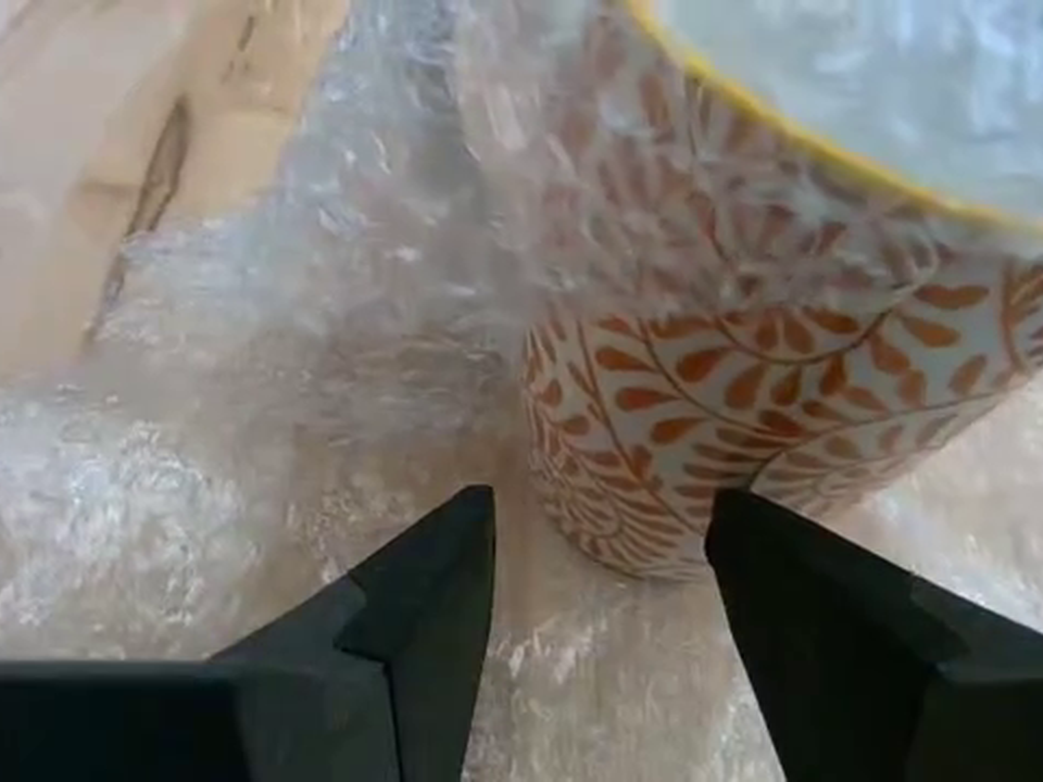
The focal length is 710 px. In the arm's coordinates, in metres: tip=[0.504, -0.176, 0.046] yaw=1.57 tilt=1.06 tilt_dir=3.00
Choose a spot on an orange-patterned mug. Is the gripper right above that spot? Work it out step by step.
Orange-patterned mug: pixel (785, 394)
Going straight down, the gripper lands at: (612, 522)
Offset right in the image ≈ 0.009 m
Offset up in the image ≈ -0.003 m
Image right, in the arm's axes = (cos(yaw), sin(yaw)) = (cos(1.57), sin(1.57)) = (0.001, 1.000)
Image up, in the arm's axes = (-sin(yaw), cos(yaw)) = (-1.000, 0.001)
Move = offset right · image right + offset up · image up = 0.009 · (0.001, 1.000) + (-0.003) · (-1.000, 0.001) = (0.003, 0.009) m
Goal = tip + move = (0.504, -0.176) + (0.003, 0.009) = (0.507, -0.167) m
Distance to move = √(0.003² + 0.009²) = 0.009 m
Lined up (within 0.02 m)? 0.009 < 0.02, so yes
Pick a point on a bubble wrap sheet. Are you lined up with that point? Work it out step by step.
Bubble wrap sheet: pixel (161, 487)
Going straight down, the gripper lands at: (612, 522)
Offset right in the image ≈ -0.080 m
Offset up in the image ≈ 0.021 m
Image right, in the arm's axes = (cos(yaw), sin(yaw)) = (cos(1.57), sin(1.57)) = (0.001, 1.000)
Image up, in the arm's axes = (-sin(yaw), cos(yaw)) = (-1.000, 0.001)
Move = offset right · image right + offset up · image up = -0.080 · (0.001, 1.000) + 0.021 · (-1.000, 0.001) = (-0.021, -0.080) m
Goal = tip + move = (0.504, -0.176) + (-0.021, -0.080) = (0.483, -0.256) m
Distance to move = √((-0.021)² + (-0.080)²) = 0.083 m
Lined up (within 0.02 m)? 0.083 ≥ 0.02, so no
